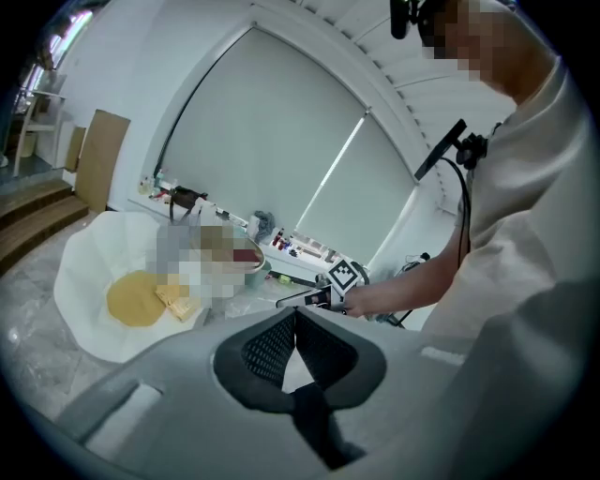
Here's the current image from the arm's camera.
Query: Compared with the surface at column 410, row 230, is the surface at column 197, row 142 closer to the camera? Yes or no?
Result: Yes.
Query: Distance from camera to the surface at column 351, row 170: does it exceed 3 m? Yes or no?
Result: No.
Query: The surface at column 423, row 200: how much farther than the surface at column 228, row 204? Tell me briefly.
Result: Close to 0.74 m.
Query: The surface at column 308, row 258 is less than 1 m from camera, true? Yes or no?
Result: No.
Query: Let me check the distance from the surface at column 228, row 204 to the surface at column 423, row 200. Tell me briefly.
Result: Somewhere around 3.37 m.
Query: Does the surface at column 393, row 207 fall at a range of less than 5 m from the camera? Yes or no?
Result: Yes.
